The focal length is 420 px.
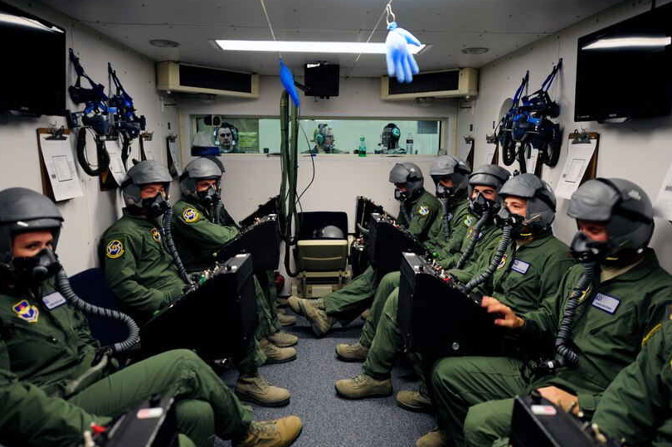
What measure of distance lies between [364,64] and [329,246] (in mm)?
1791

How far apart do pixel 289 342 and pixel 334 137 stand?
2537mm

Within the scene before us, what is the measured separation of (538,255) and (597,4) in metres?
1.41

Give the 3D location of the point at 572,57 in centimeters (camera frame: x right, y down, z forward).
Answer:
(155, -108, 271)

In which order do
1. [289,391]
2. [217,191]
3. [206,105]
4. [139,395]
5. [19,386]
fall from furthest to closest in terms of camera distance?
[206,105] > [217,191] > [289,391] > [139,395] > [19,386]

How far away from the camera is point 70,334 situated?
1823 millimetres

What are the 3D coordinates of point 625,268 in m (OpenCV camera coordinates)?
(1.24, 0.19, 1.78)

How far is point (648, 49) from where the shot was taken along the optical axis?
1.94 meters

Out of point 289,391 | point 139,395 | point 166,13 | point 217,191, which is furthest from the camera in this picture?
point 217,191

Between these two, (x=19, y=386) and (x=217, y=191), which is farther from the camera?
(x=217, y=191)

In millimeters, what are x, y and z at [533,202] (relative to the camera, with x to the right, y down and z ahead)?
(1117, -118, 2364)

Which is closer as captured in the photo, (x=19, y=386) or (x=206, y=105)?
(x=19, y=386)

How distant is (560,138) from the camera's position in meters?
2.83

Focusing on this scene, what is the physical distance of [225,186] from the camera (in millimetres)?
4884

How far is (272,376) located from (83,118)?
2136 mm

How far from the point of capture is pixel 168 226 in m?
2.86

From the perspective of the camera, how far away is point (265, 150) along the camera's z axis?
4.92 meters

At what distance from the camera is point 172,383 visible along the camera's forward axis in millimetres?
1837

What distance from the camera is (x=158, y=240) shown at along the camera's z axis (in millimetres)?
2859

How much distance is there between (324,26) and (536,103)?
4.94 feet

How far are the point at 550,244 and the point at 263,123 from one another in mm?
3697

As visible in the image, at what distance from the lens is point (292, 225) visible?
481cm

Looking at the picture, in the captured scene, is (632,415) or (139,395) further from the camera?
(139,395)
